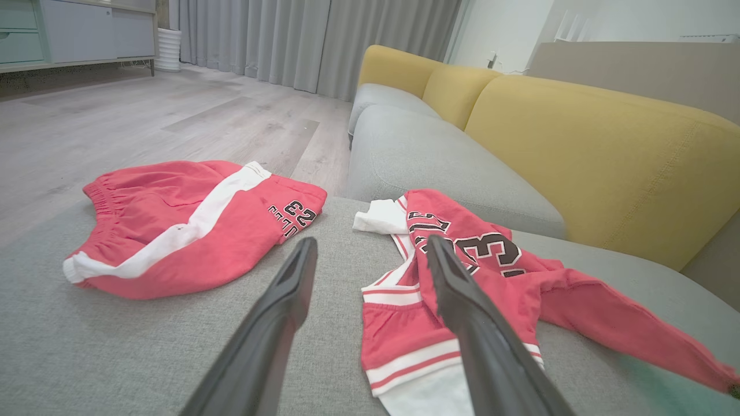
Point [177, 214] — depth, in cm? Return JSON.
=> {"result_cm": 29.2}
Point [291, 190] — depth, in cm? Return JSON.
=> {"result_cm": 37.5}
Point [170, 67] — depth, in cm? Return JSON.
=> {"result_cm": 267.8}
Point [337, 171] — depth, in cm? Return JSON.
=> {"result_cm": 154.7}
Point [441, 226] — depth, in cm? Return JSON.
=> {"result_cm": 37.2}
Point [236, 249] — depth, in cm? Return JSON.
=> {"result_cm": 27.2}
